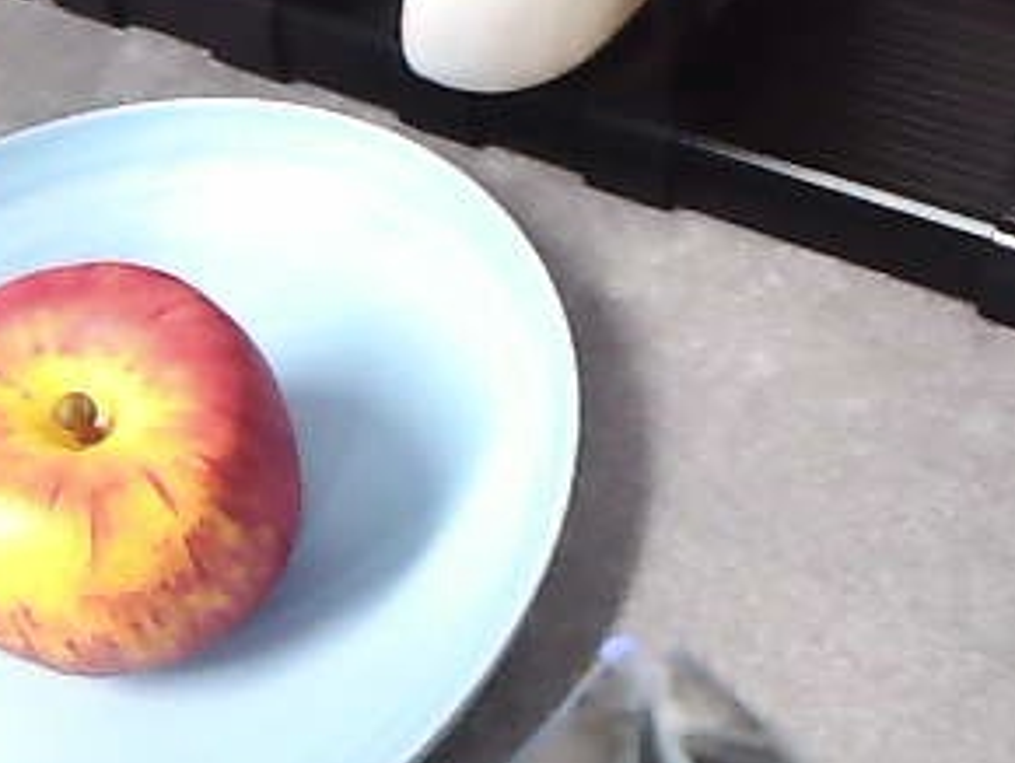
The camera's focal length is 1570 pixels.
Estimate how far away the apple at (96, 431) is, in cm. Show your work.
Real span ≈ 7.3 cm
Edge pixels: (96, 264), (96, 673)
Span in the image = 673 − 264 = 409 px
Depth = focal length × real span ÷ span in the image = 1570 × 7.3 ÷ 409 = 28.0 cm
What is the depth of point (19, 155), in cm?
37.4
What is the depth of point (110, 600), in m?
0.27
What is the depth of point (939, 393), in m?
0.34
